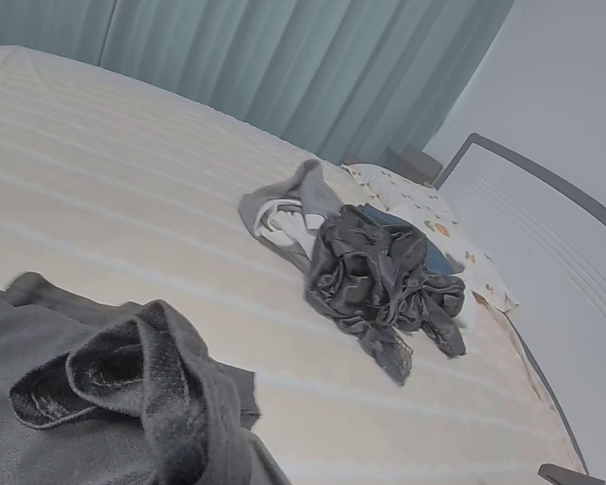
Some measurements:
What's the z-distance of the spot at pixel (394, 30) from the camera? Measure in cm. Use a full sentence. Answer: The distance between the lens and the spot at pixel (394, 30) is 129.2 centimetres.
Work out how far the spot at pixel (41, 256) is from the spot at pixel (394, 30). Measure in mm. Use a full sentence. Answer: Measured in 3D, the distance from the spot at pixel (41, 256) to the spot at pixel (394, 30) is 1635 millimetres.
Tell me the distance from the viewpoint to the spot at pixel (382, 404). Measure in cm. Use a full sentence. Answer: The camera is separated from the spot at pixel (382, 404) by 28.9 centimetres.
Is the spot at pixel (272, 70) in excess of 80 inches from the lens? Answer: No
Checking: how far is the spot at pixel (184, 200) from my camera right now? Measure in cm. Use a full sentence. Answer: The range from the camera to the spot at pixel (184, 200) is 39.4 centimetres.
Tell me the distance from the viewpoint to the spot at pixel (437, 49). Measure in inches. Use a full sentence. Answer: The distance from the camera to the spot at pixel (437, 49) is 53.6 inches.
